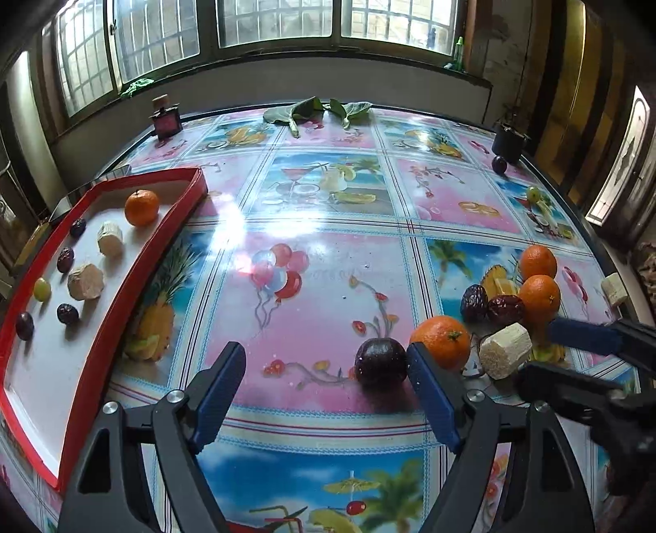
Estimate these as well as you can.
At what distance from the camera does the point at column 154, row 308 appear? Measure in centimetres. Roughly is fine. Its depth is about 15 centimetres.
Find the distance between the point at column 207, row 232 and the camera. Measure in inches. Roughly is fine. 8 inches from the camera.
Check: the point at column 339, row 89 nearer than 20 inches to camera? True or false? False.
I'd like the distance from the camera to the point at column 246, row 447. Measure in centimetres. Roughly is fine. Close to 10 centimetres.
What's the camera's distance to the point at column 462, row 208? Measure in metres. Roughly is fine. Depth: 0.22 metres.
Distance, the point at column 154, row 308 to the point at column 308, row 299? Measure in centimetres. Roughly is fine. About 11 centimetres.
